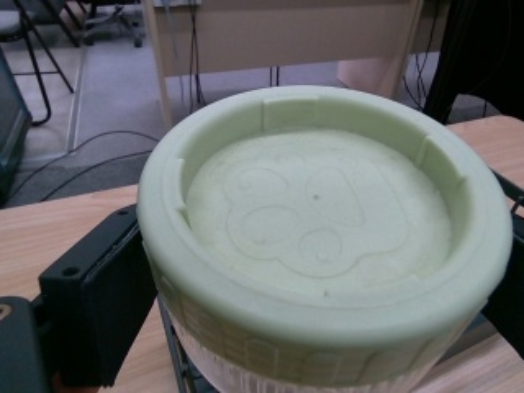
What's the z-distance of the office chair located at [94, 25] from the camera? 290.9 cm
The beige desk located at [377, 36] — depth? 166.1 cm
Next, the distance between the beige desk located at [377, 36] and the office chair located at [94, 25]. 243.2 cm
